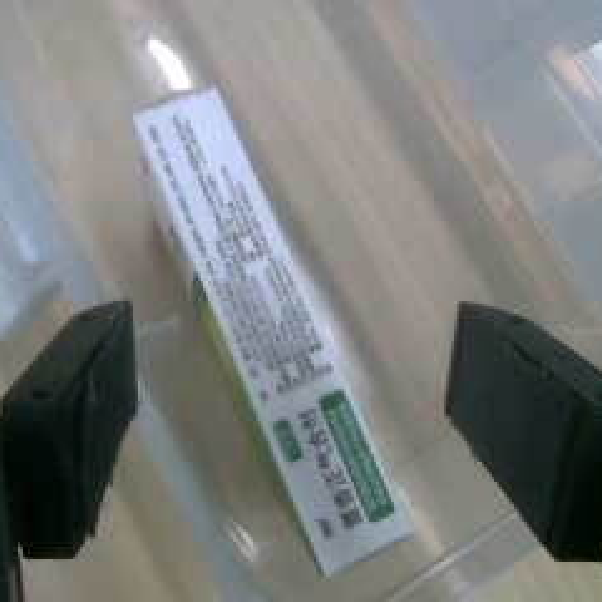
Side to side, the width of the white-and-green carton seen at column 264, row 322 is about 1.1 in.
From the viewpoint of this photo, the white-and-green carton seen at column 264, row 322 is 6.0 in away.
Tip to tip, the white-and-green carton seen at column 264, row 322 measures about 5.4 in.
